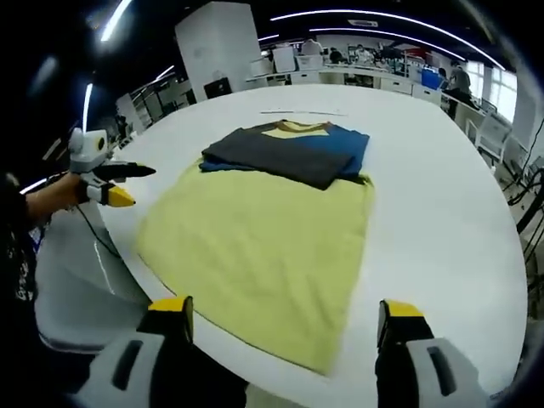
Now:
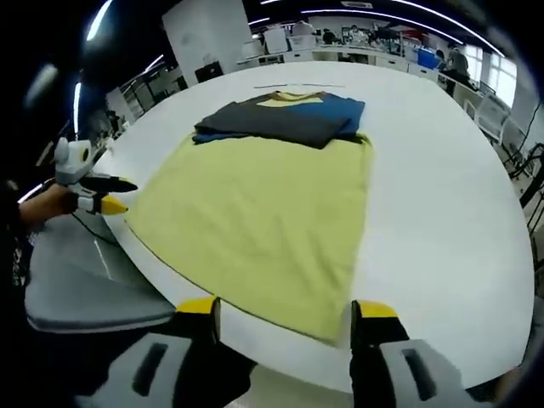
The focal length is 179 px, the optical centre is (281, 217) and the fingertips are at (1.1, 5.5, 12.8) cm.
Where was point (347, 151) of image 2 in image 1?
[349, 193]
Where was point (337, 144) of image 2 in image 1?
[339, 185]
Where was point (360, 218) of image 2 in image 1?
[357, 263]
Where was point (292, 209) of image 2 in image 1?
[293, 252]
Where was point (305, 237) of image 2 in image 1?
[304, 280]
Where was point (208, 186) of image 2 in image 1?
[214, 220]
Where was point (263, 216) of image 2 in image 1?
[266, 256]
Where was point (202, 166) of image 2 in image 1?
[208, 196]
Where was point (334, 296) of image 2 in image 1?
[328, 335]
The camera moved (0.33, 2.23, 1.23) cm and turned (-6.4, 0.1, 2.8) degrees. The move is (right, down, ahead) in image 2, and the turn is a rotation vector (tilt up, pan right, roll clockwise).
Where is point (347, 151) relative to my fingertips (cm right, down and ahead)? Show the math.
Match in image 1: (349, 193)
Lens distortion: too large to triangulate
Depth ≈ 20.7 cm
Right of the camera ≈ 8.4 cm
Down from the camera ≈ -8.4 cm
From the fingertips = (right, down, depth) − fingertips = (8.4, -8.4, 20.7) − (1.1, 5.5, 12.8) = (7.3, -13.9, 7.9) cm
If I closed now, would that point be between the fingertips? no
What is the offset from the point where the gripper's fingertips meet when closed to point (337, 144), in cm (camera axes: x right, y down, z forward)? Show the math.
Match in image 1: (339, 185)
Lens distortion: too large to triangulate
Depth ≈ 21.7 cm
Right of the camera ≈ 7.4 cm
Down from the camera ≈ -9.7 cm
From the fingertips = (right, down, depth) − fingertips = (7.4, -9.7, 21.7) − (1.1, 5.5, 12.8) = (6.3, -15.2, 8.9) cm
If I closed now, would that point be between the fingertips? no
